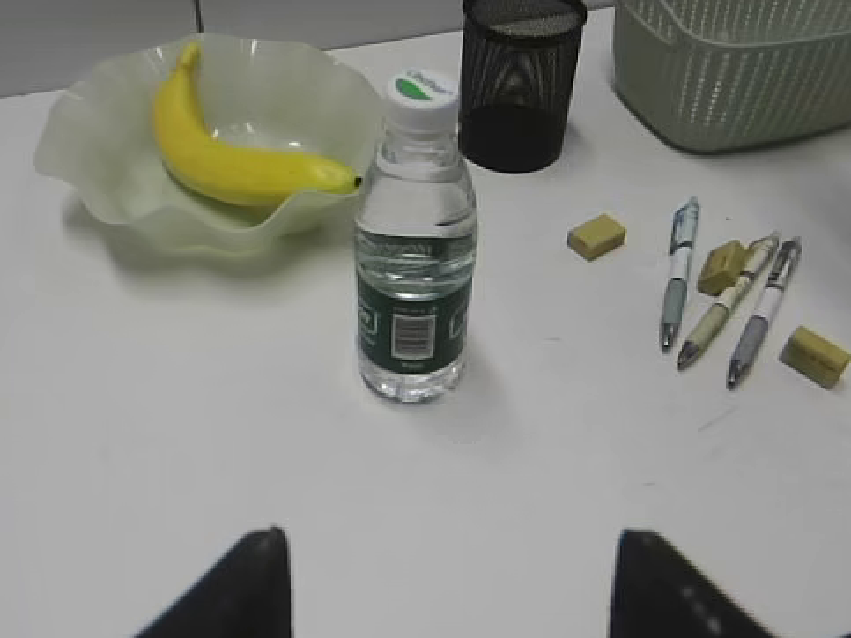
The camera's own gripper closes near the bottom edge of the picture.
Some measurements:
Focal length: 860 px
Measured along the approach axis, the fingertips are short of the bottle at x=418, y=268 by 272 mm.
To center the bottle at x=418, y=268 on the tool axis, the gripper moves 10 mm left and 25 mm down.
